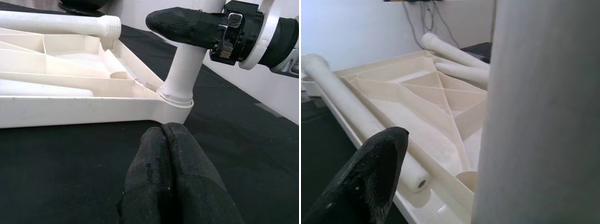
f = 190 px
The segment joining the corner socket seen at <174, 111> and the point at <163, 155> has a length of 18.1 centimetres.
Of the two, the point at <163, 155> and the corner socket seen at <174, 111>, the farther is the corner socket seen at <174, 111>.
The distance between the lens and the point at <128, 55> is 38.3 centimetres.
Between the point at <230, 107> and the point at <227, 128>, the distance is 9.7 centimetres.
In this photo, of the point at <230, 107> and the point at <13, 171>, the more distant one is the point at <230, 107>.
